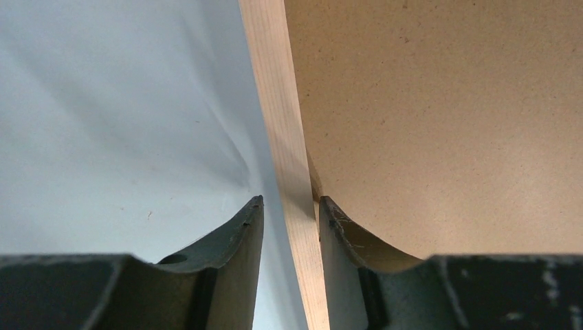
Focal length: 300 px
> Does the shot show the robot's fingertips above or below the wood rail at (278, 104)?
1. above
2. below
2
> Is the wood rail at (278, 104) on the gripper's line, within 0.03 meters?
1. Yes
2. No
2
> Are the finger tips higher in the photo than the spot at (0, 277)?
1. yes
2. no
1
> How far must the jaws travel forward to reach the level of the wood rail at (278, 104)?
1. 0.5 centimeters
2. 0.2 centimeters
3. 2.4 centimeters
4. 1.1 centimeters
3
